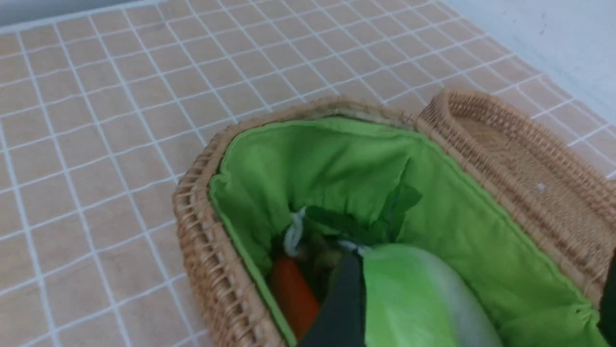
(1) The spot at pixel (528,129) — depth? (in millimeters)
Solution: That's 446 millimeters.
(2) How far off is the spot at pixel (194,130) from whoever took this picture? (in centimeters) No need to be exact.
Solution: It's 44 centimeters away.
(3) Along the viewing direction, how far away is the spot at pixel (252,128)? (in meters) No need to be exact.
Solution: Depth: 0.25 meters.
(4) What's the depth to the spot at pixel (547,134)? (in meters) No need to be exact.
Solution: It's roughly 0.44 meters from the lens.
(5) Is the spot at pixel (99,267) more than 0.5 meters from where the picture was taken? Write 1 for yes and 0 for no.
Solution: 0
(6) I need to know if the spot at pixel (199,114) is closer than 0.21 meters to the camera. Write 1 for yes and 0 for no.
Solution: 0
